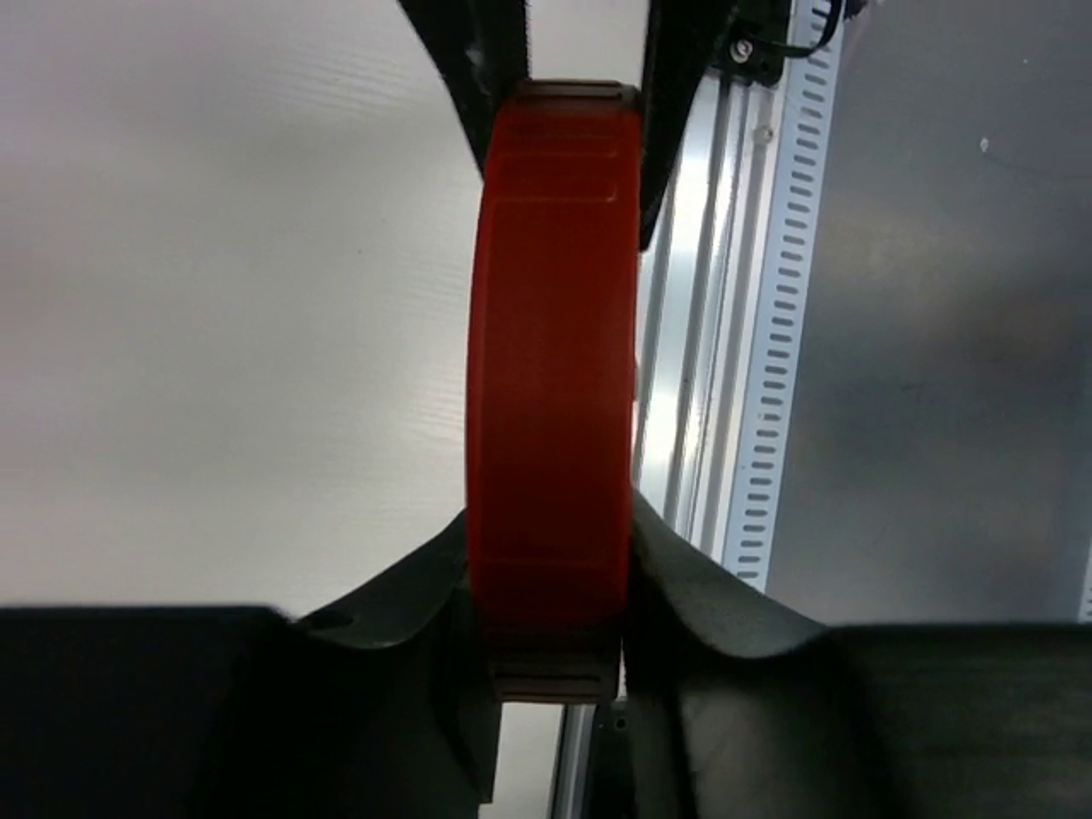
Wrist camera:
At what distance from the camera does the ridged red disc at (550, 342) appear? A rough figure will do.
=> about 82 mm
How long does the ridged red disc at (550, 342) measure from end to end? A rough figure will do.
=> about 97 mm
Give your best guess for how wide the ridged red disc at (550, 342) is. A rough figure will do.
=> about 20 mm
